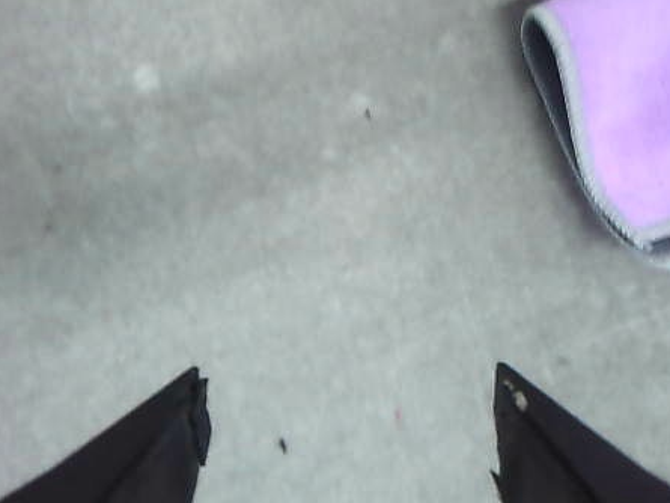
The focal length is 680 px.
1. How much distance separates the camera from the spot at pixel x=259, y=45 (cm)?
25.2 cm.
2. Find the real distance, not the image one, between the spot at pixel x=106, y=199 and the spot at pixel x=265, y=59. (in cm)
7.7 cm.
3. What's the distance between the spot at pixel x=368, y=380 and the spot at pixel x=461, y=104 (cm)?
11.3 cm.
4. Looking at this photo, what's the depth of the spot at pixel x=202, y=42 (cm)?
24.9 cm.
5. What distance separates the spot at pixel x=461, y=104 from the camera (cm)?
26.7 cm.
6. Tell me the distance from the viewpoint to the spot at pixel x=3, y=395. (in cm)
23.8 cm.
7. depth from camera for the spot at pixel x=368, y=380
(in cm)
26.1 cm.
